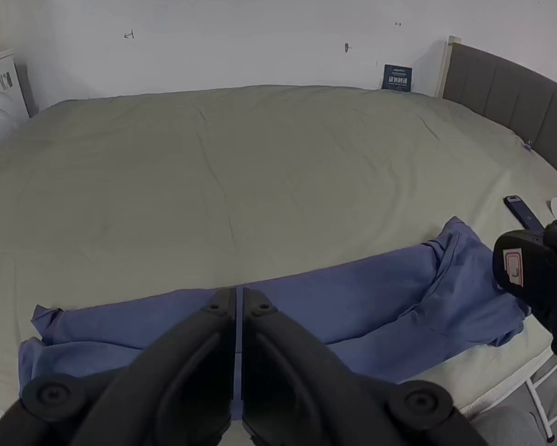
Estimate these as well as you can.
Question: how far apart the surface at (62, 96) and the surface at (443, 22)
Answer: It comes to 203.3 centimetres.

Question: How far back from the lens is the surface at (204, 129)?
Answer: I'd say 62.7 centimetres.

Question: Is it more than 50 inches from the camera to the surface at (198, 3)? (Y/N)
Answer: N

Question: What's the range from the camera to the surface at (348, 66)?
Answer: 106.3 centimetres from the camera.

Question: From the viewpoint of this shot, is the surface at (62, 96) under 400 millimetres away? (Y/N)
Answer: N

